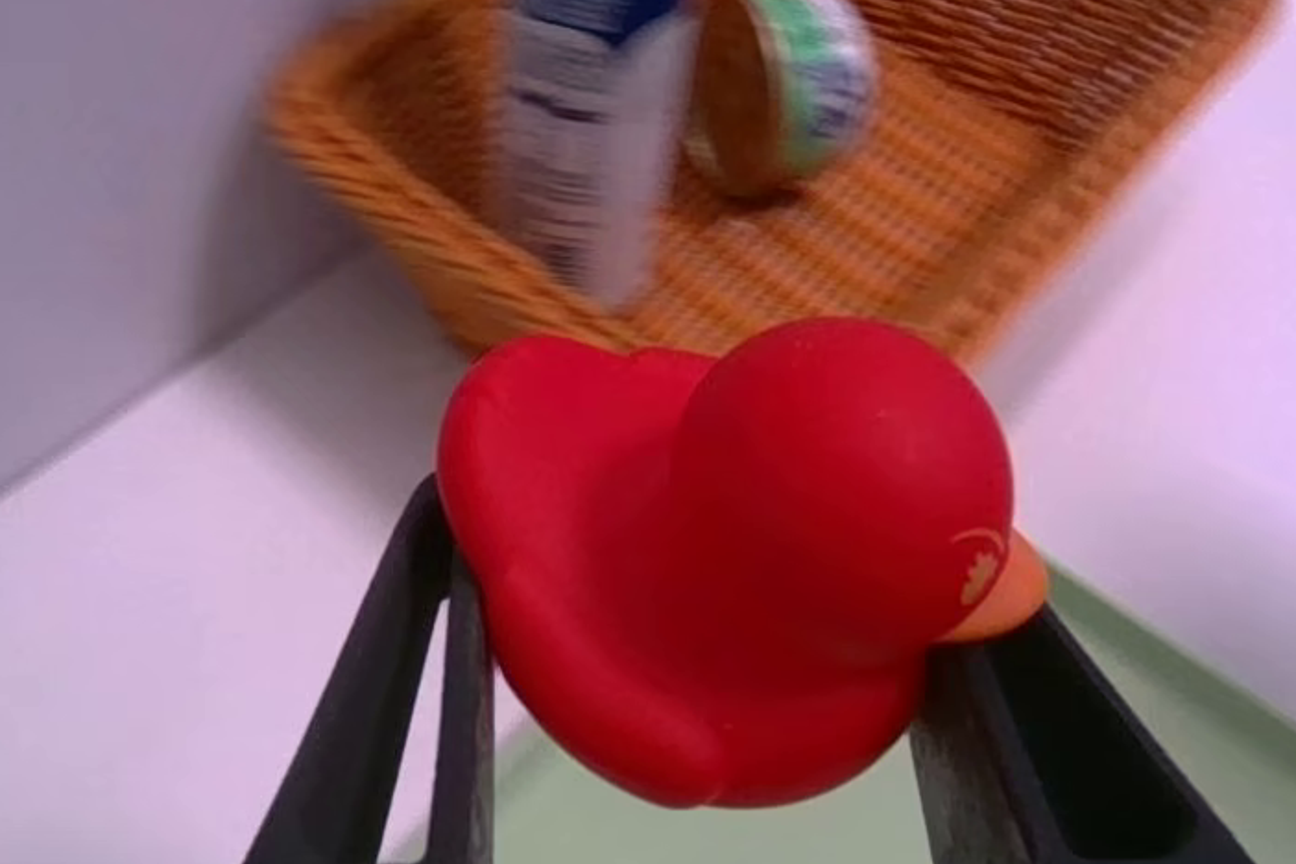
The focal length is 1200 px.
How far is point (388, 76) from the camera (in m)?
0.350
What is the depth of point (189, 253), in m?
0.350
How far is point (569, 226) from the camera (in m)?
0.339
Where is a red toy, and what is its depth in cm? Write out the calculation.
Position in the image: (726, 514)
Endpoints: (480, 582), (1008, 548)
Apparent size = sqrt((1008 - 480)**2 + (582 - 548)**2) = 529 px
Physical size ~ 4.2 cm
Distance from the camera = focal length * physical size / apparent size = 1200 * 4.2 / 529 = 9.5 cm
